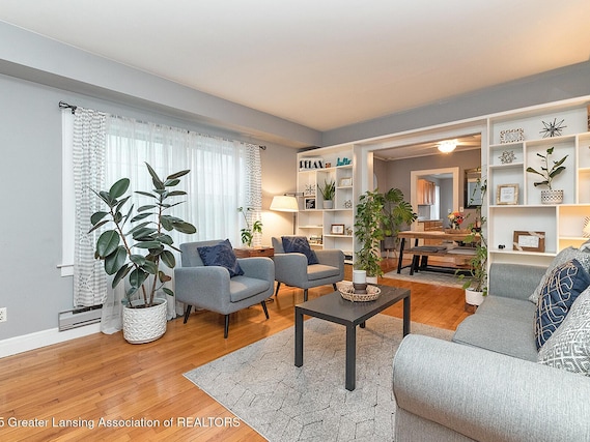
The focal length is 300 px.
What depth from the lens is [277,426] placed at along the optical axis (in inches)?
61.2

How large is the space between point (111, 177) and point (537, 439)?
351cm

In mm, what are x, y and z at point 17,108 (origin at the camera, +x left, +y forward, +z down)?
(2317, 2601, -945)

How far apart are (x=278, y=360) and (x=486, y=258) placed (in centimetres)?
264

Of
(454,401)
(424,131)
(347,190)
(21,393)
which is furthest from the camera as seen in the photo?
(347,190)

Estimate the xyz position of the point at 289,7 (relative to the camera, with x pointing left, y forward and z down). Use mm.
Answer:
(33, 2075, -1478)

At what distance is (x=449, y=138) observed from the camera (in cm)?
385

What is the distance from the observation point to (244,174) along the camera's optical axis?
427 centimetres

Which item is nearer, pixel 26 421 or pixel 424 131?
pixel 26 421

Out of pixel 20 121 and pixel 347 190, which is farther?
pixel 347 190

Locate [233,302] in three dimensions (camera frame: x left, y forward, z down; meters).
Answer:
(0.55, 2.74, 0.74)

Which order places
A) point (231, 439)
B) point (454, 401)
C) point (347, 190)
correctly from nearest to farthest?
point (454, 401) → point (231, 439) → point (347, 190)

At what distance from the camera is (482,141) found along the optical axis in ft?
11.8

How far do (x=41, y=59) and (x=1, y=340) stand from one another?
227 centimetres

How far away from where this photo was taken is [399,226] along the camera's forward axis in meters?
6.95

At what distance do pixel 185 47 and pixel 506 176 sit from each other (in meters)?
3.62

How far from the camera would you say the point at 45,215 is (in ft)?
8.96

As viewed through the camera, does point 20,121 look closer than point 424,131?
Yes

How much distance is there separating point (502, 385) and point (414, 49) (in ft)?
8.83

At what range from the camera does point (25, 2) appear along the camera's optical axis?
208 centimetres

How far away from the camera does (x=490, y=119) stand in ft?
10.7

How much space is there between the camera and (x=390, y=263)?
21.5 ft

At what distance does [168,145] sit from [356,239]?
113 inches
